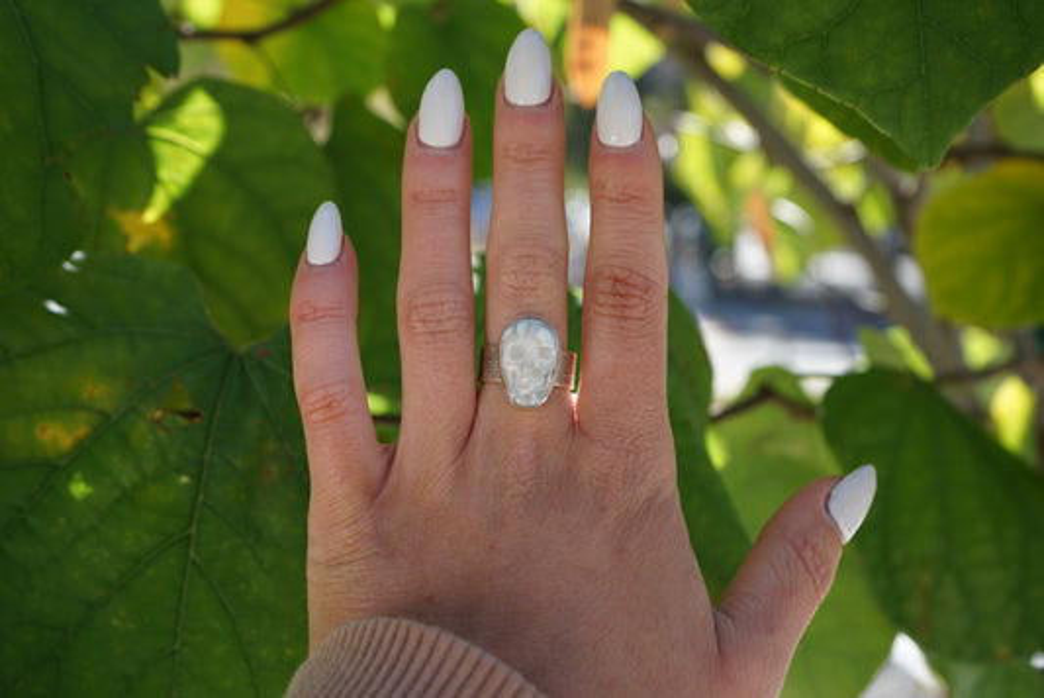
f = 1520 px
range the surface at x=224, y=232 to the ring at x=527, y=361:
0.127 meters
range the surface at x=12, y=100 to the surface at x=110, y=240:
0.073 meters
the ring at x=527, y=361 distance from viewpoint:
0.338 meters
